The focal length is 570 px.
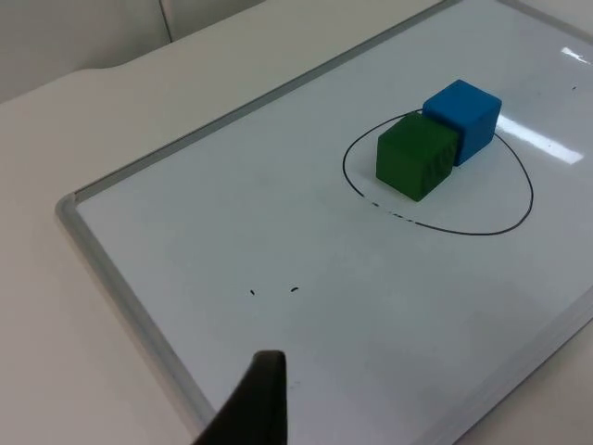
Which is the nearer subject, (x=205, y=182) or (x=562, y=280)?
(x=562, y=280)

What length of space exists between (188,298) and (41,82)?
0.389m

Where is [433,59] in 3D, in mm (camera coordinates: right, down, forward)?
(150, -195, 646)

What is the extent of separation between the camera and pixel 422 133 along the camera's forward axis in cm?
48.8

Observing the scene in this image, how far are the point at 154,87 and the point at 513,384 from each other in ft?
1.628

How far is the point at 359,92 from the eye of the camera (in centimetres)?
61.9

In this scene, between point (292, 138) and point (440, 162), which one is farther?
point (292, 138)

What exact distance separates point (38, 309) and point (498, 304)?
14.46 inches

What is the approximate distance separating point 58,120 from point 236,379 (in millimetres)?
389

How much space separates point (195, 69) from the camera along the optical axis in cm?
67.9

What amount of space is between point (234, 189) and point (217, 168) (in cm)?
3.7

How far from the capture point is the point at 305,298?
1.485 feet

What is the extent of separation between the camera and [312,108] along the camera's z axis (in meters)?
0.608

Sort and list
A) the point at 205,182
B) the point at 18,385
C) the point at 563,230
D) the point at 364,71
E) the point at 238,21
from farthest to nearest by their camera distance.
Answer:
1. the point at 238,21
2. the point at 364,71
3. the point at 205,182
4. the point at 563,230
5. the point at 18,385

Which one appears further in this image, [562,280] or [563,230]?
[563,230]

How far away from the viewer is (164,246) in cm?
50.1

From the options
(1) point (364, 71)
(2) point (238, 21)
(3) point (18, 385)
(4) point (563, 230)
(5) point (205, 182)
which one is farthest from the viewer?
(2) point (238, 21)

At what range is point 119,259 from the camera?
496 mm

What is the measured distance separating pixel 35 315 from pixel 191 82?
0.325 m

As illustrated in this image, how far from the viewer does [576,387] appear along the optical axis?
391 millimetres

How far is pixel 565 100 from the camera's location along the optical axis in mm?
581

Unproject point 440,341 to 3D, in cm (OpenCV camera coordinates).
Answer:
(10.3, 8.0, 41.9)

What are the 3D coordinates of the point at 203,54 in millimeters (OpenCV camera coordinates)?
(-119, -219, 700)
